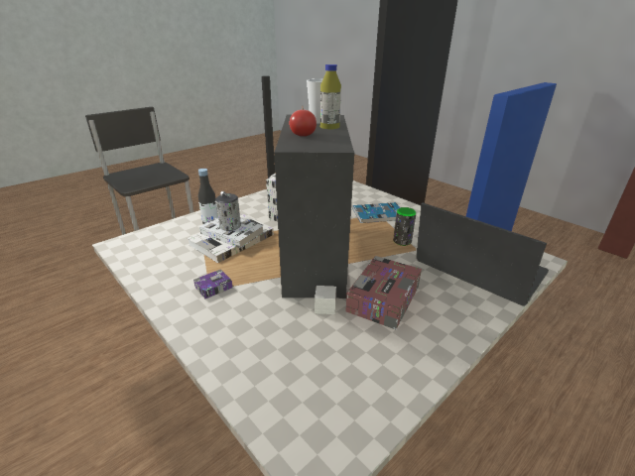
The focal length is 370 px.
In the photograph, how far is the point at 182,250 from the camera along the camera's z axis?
1276mm

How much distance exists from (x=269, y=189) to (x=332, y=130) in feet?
1.50

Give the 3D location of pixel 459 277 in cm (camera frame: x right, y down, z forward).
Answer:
(43.3, 11.9, 113.9)

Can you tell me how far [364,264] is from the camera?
3.974ft

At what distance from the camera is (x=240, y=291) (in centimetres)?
108.8

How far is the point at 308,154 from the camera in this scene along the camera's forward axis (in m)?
0.85

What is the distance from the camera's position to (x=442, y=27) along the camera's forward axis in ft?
8.00

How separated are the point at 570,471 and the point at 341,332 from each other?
1.08 m

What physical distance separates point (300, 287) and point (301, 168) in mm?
346

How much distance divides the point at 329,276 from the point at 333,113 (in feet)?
1.45

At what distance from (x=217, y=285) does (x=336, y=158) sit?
501 millimetres

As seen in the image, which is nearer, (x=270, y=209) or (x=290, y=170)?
(x=290, y=170)

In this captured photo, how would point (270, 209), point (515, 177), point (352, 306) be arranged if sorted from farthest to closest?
point (515, 177), point (270, 209), point (352, 306)

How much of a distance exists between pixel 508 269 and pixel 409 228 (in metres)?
0.35

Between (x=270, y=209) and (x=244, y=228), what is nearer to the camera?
(x=244, y=228)

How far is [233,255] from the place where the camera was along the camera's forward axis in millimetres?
1250

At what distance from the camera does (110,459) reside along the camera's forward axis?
1346 mm

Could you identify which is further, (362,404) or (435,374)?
(435,374)

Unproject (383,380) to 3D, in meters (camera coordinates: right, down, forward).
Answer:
(0.145, 0.312, 0.821)

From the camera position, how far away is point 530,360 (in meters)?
1.75

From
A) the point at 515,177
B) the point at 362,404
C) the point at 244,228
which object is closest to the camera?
the point at 362,404

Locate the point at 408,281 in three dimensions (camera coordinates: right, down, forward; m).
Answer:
(0.248, 0.118, 1.022)

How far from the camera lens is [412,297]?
105.0 centimetres
